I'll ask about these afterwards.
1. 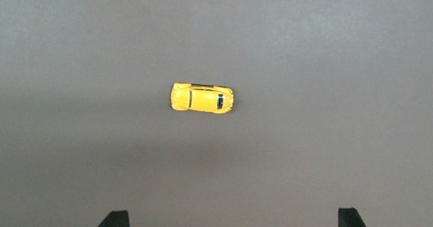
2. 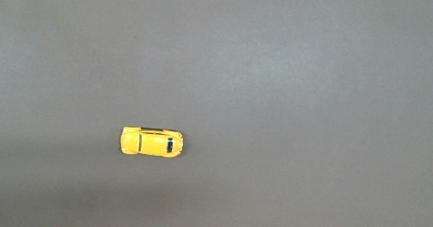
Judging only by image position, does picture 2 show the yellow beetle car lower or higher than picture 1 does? lower
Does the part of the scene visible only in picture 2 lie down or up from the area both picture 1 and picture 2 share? up
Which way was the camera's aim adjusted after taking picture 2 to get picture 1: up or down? down
